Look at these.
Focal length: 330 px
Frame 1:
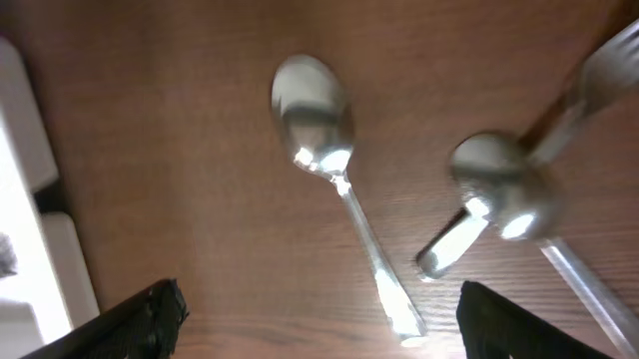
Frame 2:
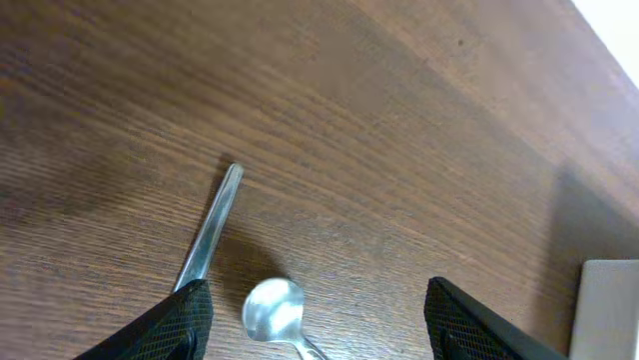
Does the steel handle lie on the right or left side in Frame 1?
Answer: Right.
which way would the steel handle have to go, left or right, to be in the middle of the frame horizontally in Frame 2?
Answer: Right.
